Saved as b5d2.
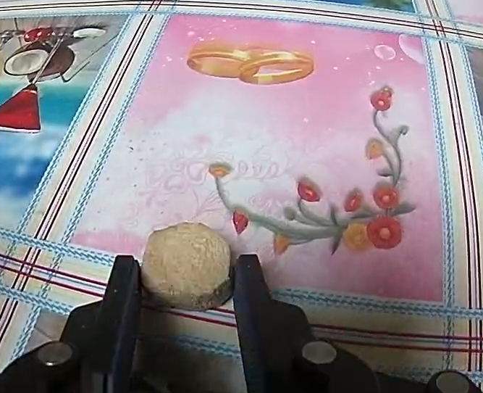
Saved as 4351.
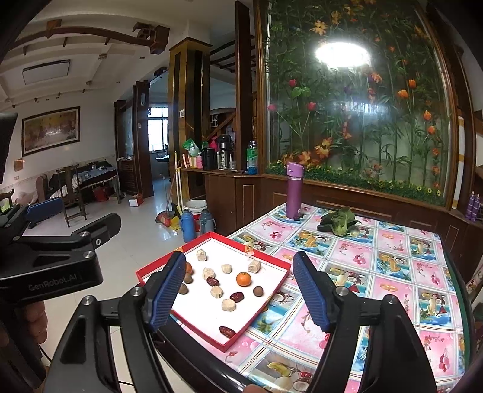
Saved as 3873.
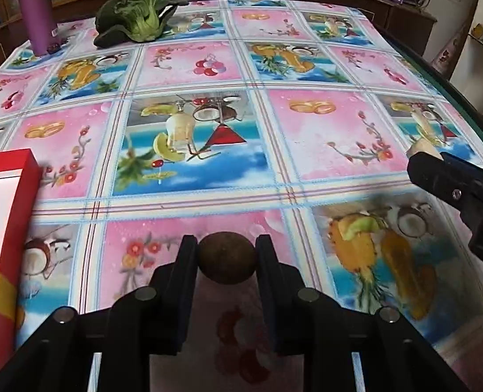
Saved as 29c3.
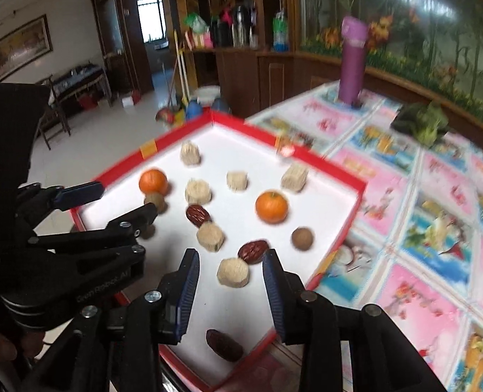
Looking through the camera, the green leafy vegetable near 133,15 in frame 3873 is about twelve inches away.
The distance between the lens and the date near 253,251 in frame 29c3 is seven inches.
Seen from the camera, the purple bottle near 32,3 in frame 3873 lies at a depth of ten inches.
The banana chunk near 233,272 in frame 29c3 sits seven inches from the camera.
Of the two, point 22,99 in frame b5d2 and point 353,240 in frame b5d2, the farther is point 22,99 in frame b5d2.
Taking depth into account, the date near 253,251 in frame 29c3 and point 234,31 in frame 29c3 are seventy inches apart.
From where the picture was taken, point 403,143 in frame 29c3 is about thirteen inches away.
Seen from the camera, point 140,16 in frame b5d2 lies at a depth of eight inches.
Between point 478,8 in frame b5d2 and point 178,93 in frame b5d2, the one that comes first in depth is point 178,93 in frame b5d2.
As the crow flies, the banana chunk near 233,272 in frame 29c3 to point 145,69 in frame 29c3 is one hundred forty-six inches.
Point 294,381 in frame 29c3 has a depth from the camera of four inches.
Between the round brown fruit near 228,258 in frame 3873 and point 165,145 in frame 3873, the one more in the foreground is the round brown fruit near 228,258 in frame 3873.
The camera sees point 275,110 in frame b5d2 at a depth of seven inches.
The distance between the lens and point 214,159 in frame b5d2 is six inches.
